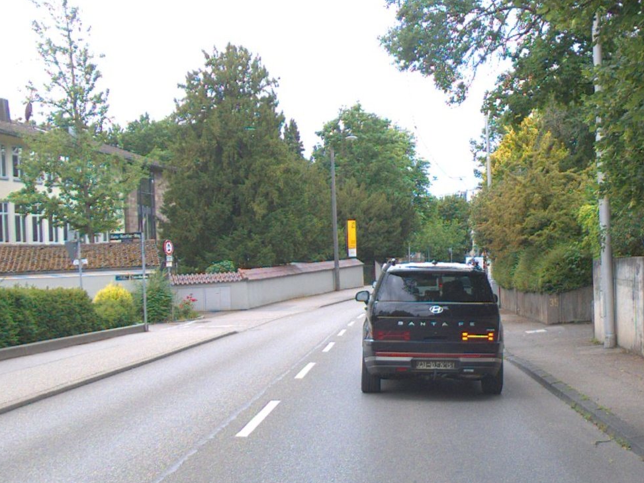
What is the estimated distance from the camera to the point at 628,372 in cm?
1592

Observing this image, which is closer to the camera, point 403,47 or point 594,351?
point 594,351

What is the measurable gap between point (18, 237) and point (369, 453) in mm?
46488

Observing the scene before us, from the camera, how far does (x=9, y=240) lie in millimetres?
52997

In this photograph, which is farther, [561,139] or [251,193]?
[561,139]

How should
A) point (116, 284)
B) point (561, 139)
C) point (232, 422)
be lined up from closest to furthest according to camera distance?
point (232, 422) → point (116, 284) → point (561, 139)

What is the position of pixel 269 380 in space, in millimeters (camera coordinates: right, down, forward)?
(-840, 2132, 17259)

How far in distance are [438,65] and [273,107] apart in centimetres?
4013

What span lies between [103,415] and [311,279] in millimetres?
51562

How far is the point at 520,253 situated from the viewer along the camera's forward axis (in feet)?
104

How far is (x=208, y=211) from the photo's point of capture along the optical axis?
63.3 m

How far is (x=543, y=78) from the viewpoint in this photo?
2145 centimetres

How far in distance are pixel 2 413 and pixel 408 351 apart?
5506 mm

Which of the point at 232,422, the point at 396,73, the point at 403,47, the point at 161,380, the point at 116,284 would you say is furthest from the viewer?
the point at 116,284

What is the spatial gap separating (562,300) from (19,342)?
13.7 m

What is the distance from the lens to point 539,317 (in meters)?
30.0

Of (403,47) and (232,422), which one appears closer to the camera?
(232,422)

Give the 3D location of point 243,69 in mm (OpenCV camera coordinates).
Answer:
(-4370, -9301, 61896)

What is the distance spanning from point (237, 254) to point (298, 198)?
6.62m

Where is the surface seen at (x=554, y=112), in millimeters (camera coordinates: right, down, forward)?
(5050, -2690, 22911)

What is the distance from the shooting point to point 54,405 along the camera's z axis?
1611 centimetres

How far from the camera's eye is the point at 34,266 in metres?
45.5

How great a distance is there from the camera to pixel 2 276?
4376 cm
